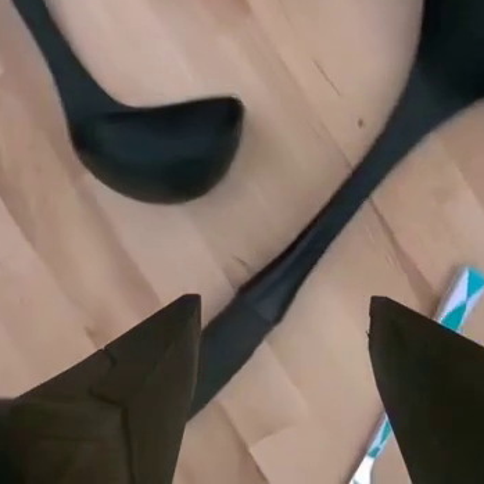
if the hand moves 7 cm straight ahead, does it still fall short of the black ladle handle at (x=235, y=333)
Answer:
yes
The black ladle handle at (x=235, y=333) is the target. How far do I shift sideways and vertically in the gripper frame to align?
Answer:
left 1.8 cm and down 7.6 cm
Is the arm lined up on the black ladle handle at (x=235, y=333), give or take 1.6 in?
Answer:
no
